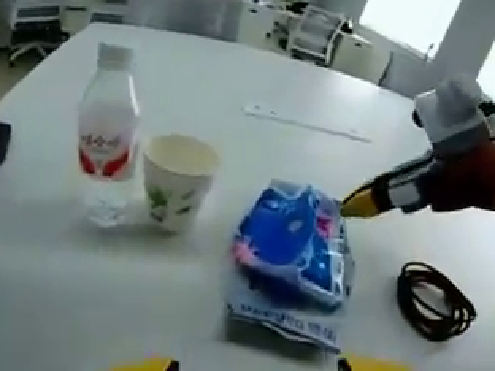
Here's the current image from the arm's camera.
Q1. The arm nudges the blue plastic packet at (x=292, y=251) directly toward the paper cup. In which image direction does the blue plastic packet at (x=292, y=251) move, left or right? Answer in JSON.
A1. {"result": "left"}

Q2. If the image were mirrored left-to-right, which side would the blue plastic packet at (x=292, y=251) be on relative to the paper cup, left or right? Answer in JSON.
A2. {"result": "left"}

